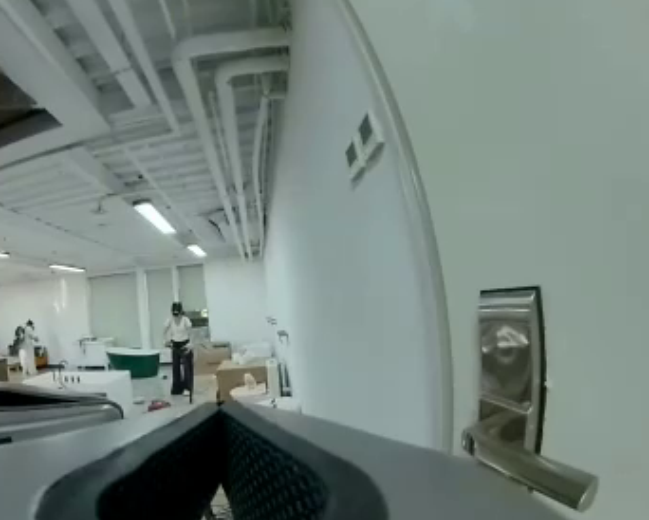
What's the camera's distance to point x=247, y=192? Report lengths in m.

~2.79m

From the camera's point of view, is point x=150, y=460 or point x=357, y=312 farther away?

point x=357, y=312

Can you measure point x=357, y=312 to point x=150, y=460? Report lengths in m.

~0.87m

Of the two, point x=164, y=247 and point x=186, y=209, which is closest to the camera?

point x=186, y=209

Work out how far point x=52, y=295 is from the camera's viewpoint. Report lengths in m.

~3.02m

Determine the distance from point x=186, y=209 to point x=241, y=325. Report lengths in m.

~2.10m

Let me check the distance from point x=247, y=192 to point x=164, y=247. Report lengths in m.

~1.92m

